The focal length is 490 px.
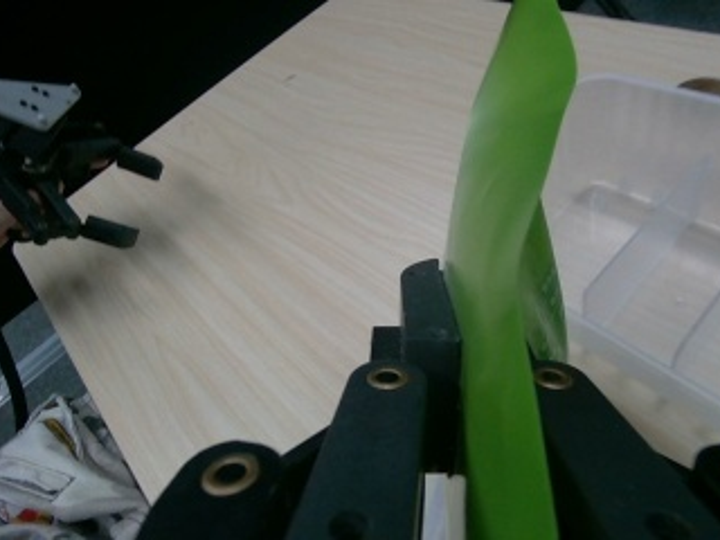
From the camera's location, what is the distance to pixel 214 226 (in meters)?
0.502

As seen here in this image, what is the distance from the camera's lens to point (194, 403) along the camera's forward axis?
1.252 feet

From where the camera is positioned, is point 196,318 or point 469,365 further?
point 196,318

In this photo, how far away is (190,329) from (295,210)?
144 mm

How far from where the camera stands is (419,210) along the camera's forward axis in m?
0.417

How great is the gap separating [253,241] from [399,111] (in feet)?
0.665

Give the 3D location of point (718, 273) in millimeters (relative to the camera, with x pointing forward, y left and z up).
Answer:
(293, -229, -2)

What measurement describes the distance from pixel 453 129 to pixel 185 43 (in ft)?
3.216

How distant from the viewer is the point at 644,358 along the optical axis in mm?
234

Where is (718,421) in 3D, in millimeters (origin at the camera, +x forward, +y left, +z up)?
(232, -181, -77)

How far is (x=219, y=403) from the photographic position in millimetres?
374

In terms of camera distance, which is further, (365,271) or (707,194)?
(365,271)

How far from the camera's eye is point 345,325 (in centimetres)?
37.5

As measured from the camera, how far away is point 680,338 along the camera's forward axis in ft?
0.921

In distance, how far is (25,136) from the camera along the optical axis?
405mm

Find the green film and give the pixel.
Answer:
[507, 293]

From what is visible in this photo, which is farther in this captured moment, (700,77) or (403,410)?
(700,77)

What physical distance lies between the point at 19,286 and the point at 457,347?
174.1 centimetres
